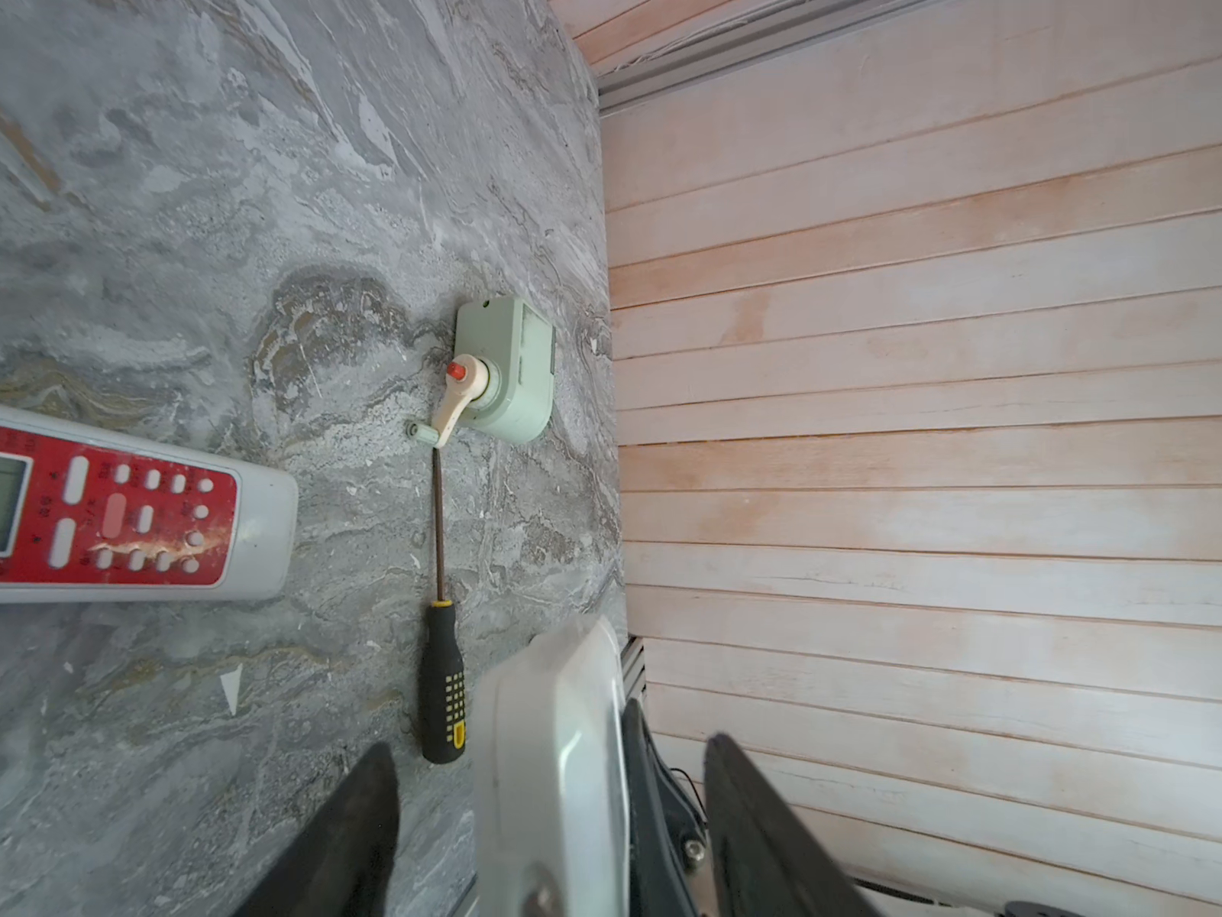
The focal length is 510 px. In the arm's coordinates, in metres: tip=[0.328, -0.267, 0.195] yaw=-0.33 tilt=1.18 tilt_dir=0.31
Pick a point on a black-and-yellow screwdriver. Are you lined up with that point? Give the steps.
Black-and-yellow screwdriver: pixel (440, 673)
Spot straight below the gripper: (64, 667)
Error right in the image ~ 0.182 m
Error up in the image ~ -0.039 m
Image right, in the arm's axes = (cos(yaw), sin(yaw)) = (cos(-0.33), sin(-0.33)) = (0.946, -0.324)
Image up, in the arm's axes = (-sin(yaw), cos(yaw)) = (0.324, 0.946)
Move = error right * image right + error up * image up = 0.182 * (0.946, -0.324) + (-0.039) * (0.324, 0.946) = (0.160, -0.096) m
Target = tip + move = (0.328, -0.267) + (0.160, -0.096) = (0.488, -0.363) m
Length of the move = sqrt(0.160**2 + (-0.096)**2) = 0.187 m
Lined up (within 0.02 m)? 0.187 >= 0.02, so no
